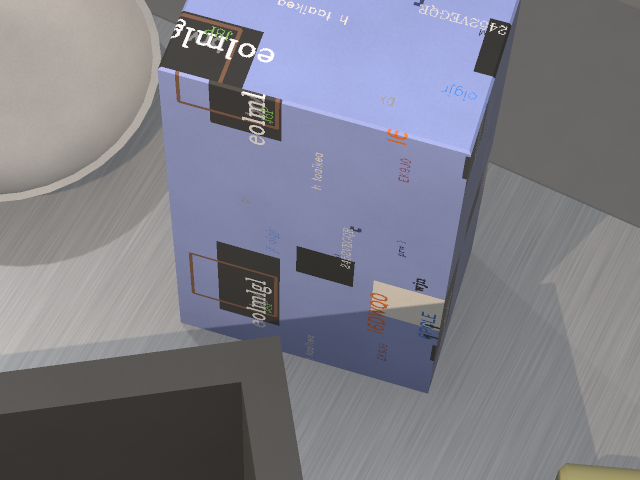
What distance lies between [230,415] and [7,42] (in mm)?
277

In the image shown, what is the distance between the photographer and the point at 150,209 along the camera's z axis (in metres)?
0.698

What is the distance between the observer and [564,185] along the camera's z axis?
61.49 inches

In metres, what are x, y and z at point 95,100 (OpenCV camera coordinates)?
(-0.084, -0.052, 0.714)

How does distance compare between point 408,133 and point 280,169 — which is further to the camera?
point 280,169

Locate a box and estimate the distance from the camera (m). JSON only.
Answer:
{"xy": [331, 170], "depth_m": 0.552}

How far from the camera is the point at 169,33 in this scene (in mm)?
735

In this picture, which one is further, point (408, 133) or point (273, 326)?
point (273, 326)

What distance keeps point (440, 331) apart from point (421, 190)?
0.094m

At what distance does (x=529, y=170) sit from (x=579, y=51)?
0.422 feet

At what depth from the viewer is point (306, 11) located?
0.543m

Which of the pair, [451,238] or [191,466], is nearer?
[191,466]

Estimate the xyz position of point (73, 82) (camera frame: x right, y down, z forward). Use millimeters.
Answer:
(-93, -60, 718)

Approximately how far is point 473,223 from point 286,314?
71mm

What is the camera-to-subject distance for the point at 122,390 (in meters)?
0.478

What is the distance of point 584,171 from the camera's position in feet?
5.147

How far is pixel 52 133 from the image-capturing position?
2.321 ft

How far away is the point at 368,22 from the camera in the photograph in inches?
21.33
